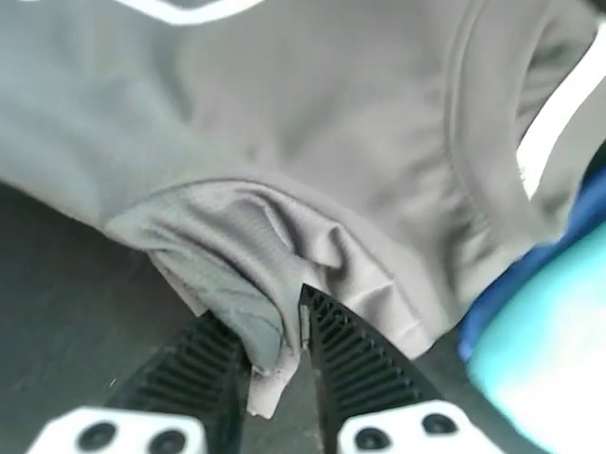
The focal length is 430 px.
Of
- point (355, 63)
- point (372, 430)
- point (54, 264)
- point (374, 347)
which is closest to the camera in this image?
point (372, 430)

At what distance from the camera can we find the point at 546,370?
0.152 m

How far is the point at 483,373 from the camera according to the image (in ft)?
0.509

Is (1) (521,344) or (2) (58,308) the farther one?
(2) (58,308)

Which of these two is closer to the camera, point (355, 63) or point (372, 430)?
point (372, 430)

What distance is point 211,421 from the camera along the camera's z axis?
84 mm

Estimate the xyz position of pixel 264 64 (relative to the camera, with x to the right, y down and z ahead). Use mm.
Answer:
(-12, -54, 149)

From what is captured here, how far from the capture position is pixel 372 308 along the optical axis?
16.1 cm

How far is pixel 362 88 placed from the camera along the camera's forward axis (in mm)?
149

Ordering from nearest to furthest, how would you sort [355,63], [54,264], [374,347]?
[374,347]
[355,63]
[54,264]

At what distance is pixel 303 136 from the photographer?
0.491 feet

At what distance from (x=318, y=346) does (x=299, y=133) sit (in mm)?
75

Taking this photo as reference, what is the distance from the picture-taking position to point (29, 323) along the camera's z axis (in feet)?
0.640

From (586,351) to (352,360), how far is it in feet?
0.338

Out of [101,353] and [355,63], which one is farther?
[101,353]

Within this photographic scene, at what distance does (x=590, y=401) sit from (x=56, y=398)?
0.759 ft

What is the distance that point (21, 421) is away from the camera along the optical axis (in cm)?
21.5

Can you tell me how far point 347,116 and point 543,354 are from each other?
0.108m

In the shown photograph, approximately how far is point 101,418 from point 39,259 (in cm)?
13.1

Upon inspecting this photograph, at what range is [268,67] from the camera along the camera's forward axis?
0.488 ft

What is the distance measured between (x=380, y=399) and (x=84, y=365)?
0.167 metres

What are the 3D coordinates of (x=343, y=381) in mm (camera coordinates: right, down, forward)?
(10, 35, 94)

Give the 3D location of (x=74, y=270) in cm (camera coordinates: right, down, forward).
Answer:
(-9.7, 2.1, 18.6)
